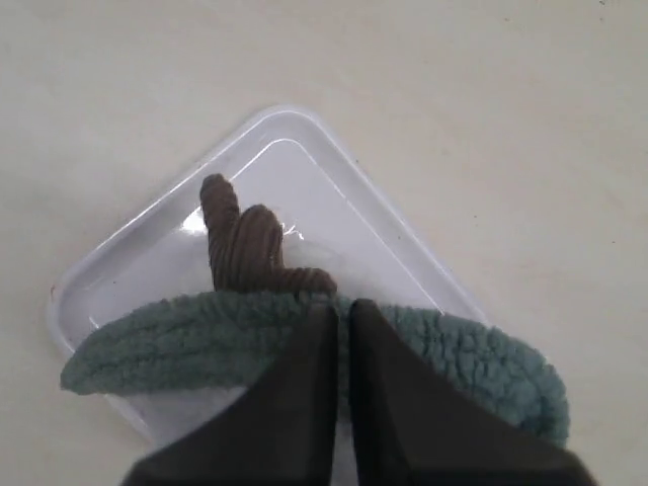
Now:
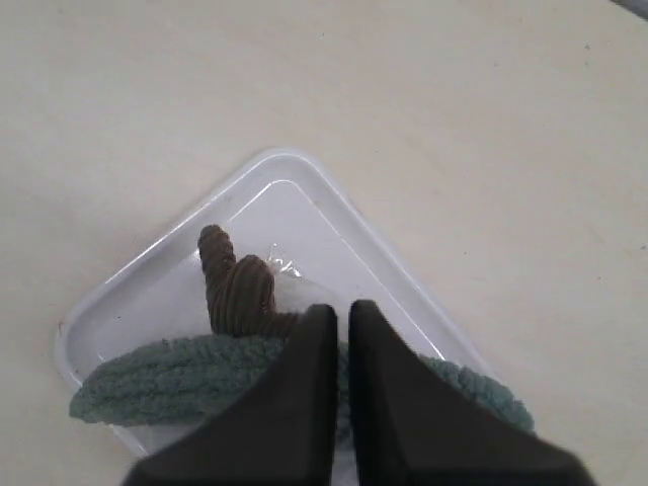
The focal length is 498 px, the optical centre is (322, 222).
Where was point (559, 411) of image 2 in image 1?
[568, 378]
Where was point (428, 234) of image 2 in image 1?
[437, 196]
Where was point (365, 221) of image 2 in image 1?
[371, 182]
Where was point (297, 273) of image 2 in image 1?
[301, 237]
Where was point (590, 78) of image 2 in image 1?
[604, 35]
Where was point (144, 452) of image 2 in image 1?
[143, 425]
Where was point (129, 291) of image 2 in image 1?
[124, 254]
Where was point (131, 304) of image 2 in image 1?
[126, 268]
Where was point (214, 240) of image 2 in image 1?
[217, 189]
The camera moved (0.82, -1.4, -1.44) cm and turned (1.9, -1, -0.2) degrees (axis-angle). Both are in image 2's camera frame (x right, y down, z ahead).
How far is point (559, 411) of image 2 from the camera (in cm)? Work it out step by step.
Match in image 1: (568, 378)
Lens distortion: small
Corrected for the turn = (568, 378) rotated by (-1.9, 1, 0.2) degrees = (581, 399)
Disparity in x = 581 - 559 = 22 px
Pixels from centre = 581 - 322 = 259 px
Depth = (focal length · move right - pixels from centre · move ahead) / disparity = (498 · 0.82 - 259 · (-1.44)) / 22 = (408.36 - (-372.96)) / 22 = 781.32 / 22 = 35.5 cm
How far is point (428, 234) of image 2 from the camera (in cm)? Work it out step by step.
Match in image 1: (437, 196)
Lens distortion: small
Corrected for the turn = (437, 196) rotated by (-1.9, 1, 0.2) degrees = (446, 213)
Disparity in y = 213 - 234 = -21 px
Pixels from centre = 213 - 222 = -9 px
Depth = (focal length · move down - pixels from centre · move ahead) / disparity = (498 · (-1.4) - (-9) · (-1.44)) / (-21) = (-697.2 - 12.96) / (-21) = -710.16 / (-21) = 33.8 cm
